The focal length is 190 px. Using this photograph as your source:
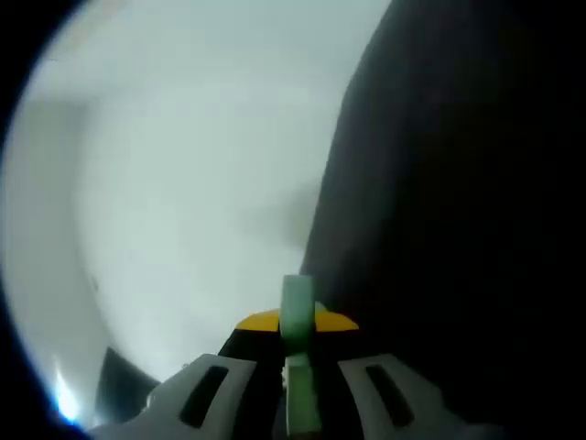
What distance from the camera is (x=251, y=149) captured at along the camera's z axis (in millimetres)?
646

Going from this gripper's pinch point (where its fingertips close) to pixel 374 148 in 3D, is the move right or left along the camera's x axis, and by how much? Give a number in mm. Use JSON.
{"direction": "right", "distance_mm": 76}

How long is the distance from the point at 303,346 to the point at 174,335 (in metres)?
1.31

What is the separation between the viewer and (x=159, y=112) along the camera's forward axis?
23.88 inches

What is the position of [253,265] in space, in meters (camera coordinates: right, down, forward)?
(-0.169, 0.175, 0.744)

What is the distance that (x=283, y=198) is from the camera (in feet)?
2.23

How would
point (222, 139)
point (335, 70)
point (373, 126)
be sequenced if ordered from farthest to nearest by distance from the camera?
point (222, 139)
point (335, 70)
point (373, 126)

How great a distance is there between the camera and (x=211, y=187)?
2.233 feet

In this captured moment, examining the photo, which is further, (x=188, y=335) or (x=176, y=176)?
(x=188, y=335)

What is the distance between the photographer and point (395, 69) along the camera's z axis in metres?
0.14

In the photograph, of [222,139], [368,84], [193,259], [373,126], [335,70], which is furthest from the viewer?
[193,259]

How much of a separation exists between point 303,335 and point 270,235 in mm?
642

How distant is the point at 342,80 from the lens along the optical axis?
0.54 meters

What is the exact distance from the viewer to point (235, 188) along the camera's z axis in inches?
26.72

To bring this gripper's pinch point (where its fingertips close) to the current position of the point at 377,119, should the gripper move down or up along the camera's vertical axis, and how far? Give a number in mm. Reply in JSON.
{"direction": "up", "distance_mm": 171}

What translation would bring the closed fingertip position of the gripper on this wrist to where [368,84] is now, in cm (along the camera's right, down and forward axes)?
(10.5, -27.3, 10.8)

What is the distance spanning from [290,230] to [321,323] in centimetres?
61.6

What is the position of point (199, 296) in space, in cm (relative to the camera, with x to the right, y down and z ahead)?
(-46.3, 36.0, 79.5)

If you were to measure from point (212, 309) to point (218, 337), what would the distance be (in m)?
0.21

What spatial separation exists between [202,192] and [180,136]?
0.27m

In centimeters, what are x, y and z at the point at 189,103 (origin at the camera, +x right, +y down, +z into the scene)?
(-44.2, -49.0, 60.0)

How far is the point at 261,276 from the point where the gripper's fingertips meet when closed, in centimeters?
66.5

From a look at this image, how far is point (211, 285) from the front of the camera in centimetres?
77.7

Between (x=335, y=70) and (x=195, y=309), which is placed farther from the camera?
(x=195, y=309)

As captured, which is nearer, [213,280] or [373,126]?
[373,126]

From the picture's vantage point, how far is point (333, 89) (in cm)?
56.8

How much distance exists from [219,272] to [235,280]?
0.08 m
